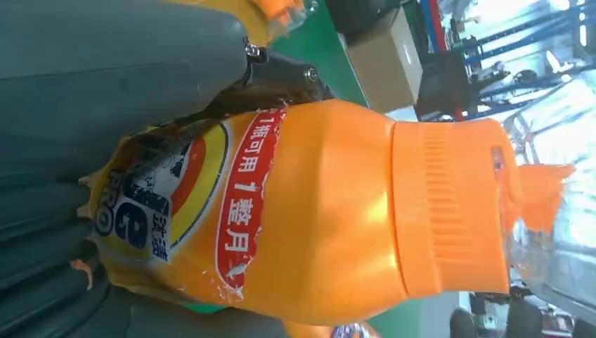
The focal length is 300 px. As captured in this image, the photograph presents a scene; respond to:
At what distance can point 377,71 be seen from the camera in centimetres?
82.2

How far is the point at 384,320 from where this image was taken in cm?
70.9

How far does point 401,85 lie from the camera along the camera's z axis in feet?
2.710

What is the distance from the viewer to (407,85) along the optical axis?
0.822 metres

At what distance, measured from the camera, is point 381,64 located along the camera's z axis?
0.807 meters

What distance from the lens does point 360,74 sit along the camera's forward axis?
2.759 ft

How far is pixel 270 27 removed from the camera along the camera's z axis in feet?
1.675
